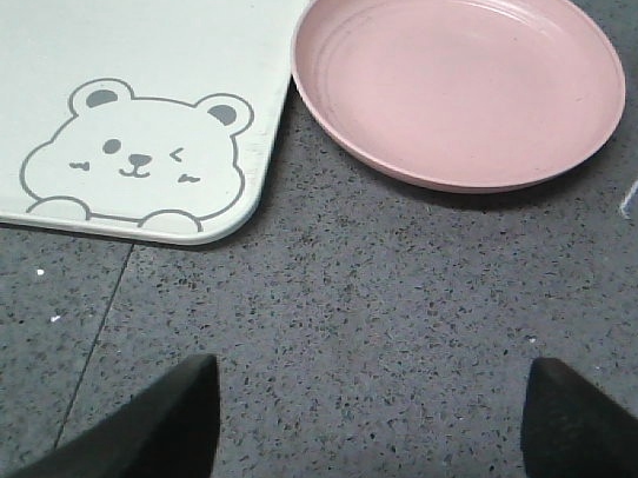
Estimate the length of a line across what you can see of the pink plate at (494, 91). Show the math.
Physical size: about 18.7 cm
Edge pixels: (300, 91), (624, 91)
Apparent size = 624 - 300 = 324 px
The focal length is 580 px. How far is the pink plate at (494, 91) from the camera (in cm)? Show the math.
Depth = focal length * physical size / apparent size = 580 * 18.7 / 324 = 33.5 cm
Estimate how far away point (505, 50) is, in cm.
38.8
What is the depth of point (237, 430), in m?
0.250
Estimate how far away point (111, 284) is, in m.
0.282
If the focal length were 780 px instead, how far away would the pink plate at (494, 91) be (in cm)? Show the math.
Depth = focal length * physical size / apparent size = 780 * 18.7 / 324 = 45.0 cm
